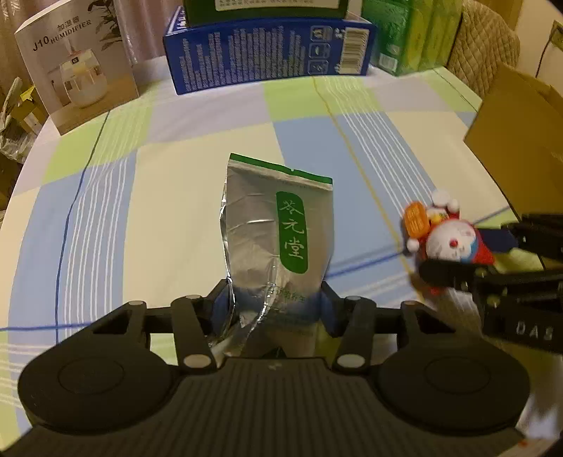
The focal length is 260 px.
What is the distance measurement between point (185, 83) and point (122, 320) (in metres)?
0.307

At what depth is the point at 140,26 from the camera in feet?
2.765

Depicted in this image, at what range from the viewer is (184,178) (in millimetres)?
227

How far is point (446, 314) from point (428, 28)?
445 millimetres

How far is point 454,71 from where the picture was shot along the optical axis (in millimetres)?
472

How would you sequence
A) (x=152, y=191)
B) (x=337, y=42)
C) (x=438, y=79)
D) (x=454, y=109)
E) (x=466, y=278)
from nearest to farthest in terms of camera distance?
(x=466, y=278) → (x=152, y=191) → (x=337, y=42) → (x=454, y=109) → (x=438, y=79)

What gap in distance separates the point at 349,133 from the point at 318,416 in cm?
26.9

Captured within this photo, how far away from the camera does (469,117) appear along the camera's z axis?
31.2 centimetres

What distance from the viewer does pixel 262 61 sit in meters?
0.293

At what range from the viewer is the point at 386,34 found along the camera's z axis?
1.021 feet

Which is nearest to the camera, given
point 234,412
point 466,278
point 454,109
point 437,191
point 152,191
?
point 234,412

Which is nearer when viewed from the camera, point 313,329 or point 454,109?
point 313,329

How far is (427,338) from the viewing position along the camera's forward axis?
64 mm

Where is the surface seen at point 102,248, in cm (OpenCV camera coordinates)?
(-14.6, 2.1, 18.7)

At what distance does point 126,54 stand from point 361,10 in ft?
1.206

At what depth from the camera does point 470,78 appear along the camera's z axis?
48.9 centimetres

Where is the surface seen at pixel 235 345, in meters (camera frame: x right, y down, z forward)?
(-0.020, 0.061, 0.120)

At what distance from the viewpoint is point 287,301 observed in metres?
0.127

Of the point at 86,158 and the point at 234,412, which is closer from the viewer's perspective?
the point at 234,412

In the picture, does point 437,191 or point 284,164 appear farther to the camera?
point 284,164

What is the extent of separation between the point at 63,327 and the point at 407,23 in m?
0.552

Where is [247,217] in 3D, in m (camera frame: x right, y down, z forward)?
(-0.016, -0.004, 0.152)

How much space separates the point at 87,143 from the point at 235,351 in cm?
30.4
